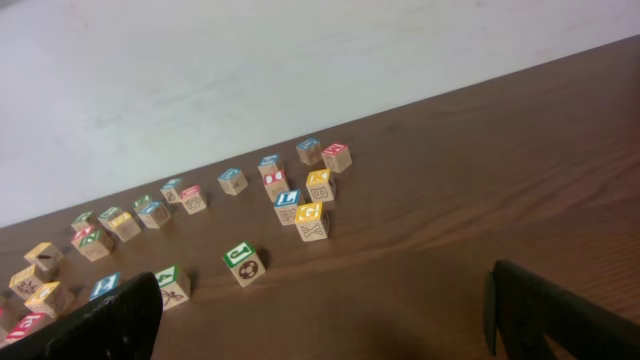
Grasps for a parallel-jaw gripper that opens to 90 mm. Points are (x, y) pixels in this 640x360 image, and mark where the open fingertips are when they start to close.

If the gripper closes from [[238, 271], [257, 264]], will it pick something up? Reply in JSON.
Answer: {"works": false, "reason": "too_narrow"}

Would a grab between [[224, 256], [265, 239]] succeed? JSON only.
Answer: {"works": false, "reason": "misses"}

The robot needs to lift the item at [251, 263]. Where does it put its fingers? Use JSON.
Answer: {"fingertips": [[225, 277], [270, 257]]}

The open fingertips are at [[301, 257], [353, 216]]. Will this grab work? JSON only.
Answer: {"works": false, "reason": "slips"}

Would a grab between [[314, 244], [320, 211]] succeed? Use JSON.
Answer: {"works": true}

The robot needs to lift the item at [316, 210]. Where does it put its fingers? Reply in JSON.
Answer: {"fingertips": [[289, 231], [343, 223]]}

